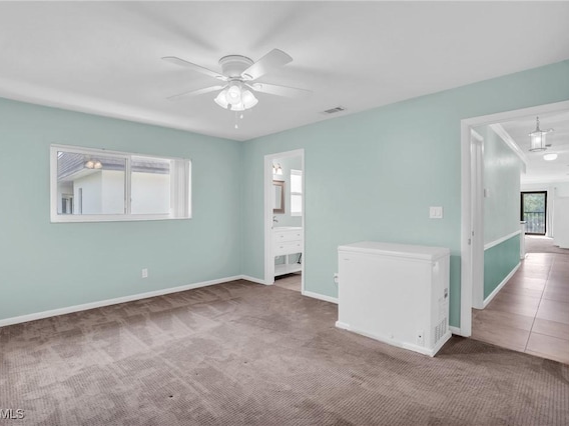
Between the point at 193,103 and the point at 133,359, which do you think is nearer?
the point at 133,359

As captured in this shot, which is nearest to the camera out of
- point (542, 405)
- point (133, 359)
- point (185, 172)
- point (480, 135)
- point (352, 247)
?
point (542, 405)

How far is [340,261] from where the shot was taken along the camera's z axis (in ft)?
10.9

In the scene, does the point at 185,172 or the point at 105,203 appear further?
the point at 185,172

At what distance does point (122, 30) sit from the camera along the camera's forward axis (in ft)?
6.67

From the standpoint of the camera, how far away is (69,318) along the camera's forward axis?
11.6 feet

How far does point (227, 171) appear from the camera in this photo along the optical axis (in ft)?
17.7

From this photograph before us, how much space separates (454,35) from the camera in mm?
2180

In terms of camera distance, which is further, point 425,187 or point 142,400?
point 425,187

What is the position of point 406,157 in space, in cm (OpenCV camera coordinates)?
(134, -62, 353)

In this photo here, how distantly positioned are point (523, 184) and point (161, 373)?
16509 mm

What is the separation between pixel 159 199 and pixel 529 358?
4661 millimetres

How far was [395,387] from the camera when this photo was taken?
226 cm

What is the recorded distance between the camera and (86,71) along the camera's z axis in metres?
2.65

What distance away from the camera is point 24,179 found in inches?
133

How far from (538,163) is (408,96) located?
723 centimetres

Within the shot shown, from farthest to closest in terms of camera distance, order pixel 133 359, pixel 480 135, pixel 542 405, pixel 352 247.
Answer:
pixel 480 135 > pixel 352 247 > pixel 133 359 > pixel 542 405

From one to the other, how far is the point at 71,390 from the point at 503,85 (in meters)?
4.24

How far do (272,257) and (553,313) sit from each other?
368cm

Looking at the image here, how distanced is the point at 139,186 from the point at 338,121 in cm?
292

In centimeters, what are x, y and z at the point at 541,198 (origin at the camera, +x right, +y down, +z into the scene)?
(1119, -63, 1407)

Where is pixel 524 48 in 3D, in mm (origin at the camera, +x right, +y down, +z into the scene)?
(1765, -1214, 2373)

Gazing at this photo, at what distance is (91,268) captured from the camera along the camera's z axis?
3883 millimetres
